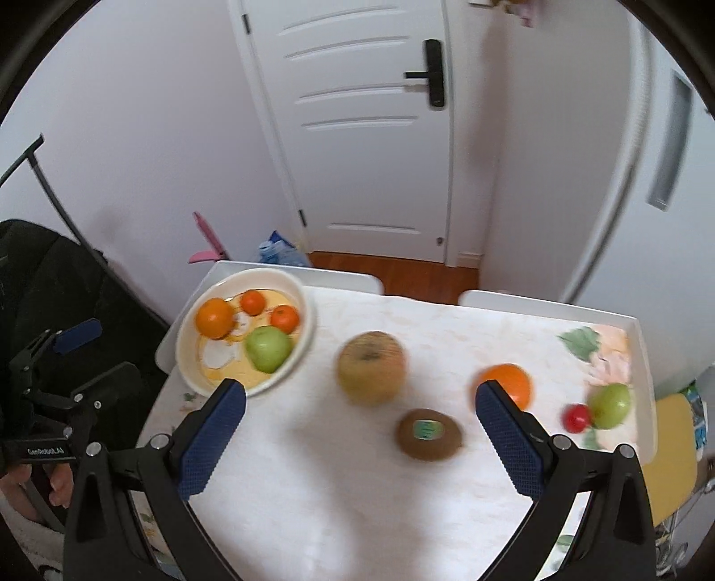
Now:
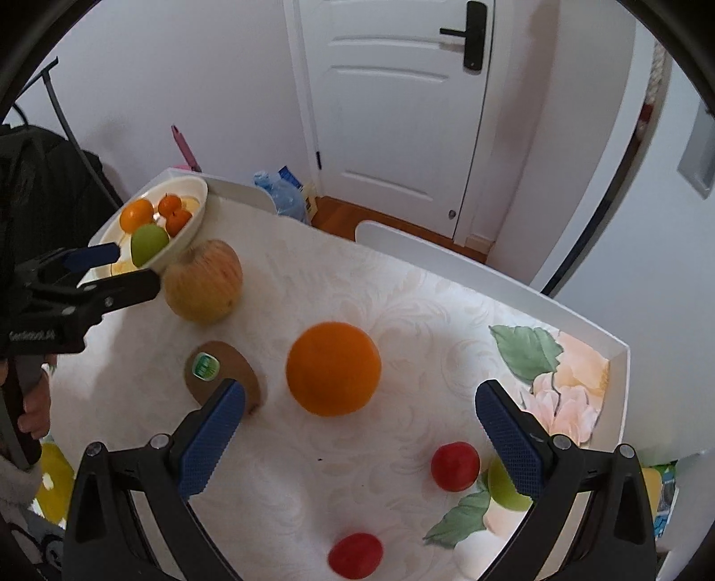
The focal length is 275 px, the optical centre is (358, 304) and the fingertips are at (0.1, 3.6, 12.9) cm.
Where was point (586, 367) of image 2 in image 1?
[615, 339]
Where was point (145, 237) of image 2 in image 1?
[271, 342]
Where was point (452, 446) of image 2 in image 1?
[570, 407]
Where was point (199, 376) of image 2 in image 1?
[426, 438]
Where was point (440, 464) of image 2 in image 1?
[570, 419]
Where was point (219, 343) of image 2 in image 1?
[421, 410]
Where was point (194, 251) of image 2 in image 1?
[369, 347]
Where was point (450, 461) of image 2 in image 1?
[575, 415]
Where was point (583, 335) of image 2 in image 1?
[608, 321]
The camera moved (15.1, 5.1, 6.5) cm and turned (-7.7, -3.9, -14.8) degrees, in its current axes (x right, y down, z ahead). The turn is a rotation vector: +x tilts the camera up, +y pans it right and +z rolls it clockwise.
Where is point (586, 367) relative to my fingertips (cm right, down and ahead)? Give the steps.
Match in image 1: (615, 339)
Lens distortion: too large to triangulate
Depth by eye ≈ 16.8 cm
Right of the camera ≈ 19.2 cm
Down from the camera ≈ 5.3 cm
From the fingertips = (right, down, depth) − fingertips = (19.2, 5.3, 16.8) − (0.1, 3.6, 12.9) = (19.1, 1.7, 3.9) cm
Between the fingers? no
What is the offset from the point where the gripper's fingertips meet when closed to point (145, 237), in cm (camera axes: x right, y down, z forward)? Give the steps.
Match in image 1: (271, 342)
Lens distortion: too large to triangulate
Depth by eye ≈ 22.0 cm
Right of the camera ≈ -22.8 cm
Down from the camera ≈ -7.1 cm
From the fingertips = (right, down, depth) − fingertips = (-22.8, -7.1, 22.0) − (0.1, 3.6, 12.9) = (-22.9, -10.7, 9.1) cm
Between the fingers? no
